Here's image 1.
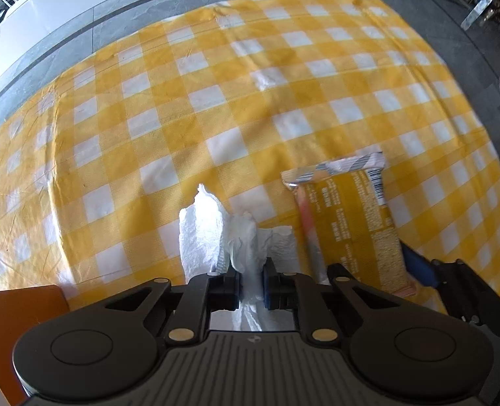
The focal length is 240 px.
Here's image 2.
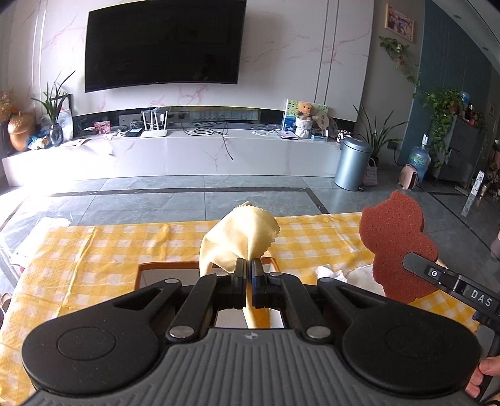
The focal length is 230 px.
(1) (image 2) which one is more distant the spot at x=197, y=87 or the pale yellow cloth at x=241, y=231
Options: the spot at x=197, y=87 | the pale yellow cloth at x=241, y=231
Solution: the spot at x=197, y=87
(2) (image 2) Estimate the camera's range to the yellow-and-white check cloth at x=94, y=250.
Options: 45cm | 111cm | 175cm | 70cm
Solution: 45cm
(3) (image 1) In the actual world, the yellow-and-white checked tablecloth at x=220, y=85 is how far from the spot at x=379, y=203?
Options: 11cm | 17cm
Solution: 17cm
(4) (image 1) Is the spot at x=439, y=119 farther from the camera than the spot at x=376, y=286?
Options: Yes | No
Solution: Yes
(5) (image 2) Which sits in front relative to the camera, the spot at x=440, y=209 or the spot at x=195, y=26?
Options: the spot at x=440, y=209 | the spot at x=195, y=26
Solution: the spot at x=195, y=26
